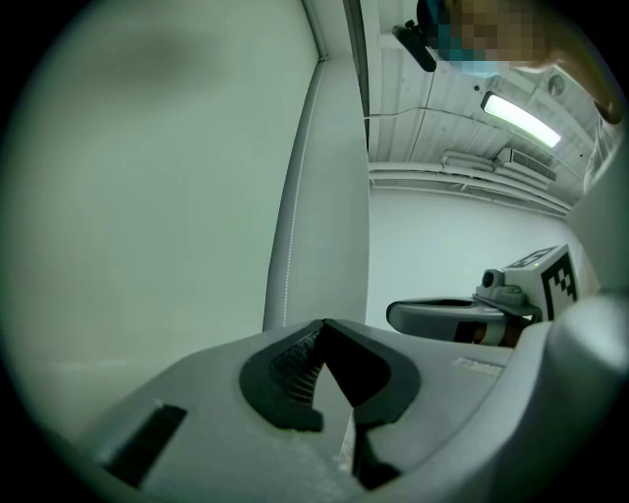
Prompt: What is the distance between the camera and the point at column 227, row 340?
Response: The point at column 227, row 340 sits about 17.4 centimeters away.

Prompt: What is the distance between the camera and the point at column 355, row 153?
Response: The point at column 355, row 153 sits about 32.1 centimeters away.

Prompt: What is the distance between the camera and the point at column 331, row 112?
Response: The point at column 331, row 112 sits about 36.9 centimeters away.

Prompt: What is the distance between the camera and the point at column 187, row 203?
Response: The point at column 187, row 203 sits about 11.6 centimeters away.

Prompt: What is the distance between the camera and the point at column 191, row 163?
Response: The point at column 191, row 163 sits about 11.0 centimeters away.

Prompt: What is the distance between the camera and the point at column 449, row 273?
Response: The point at column 449, row 273 sits about 137.8 centimeters away.

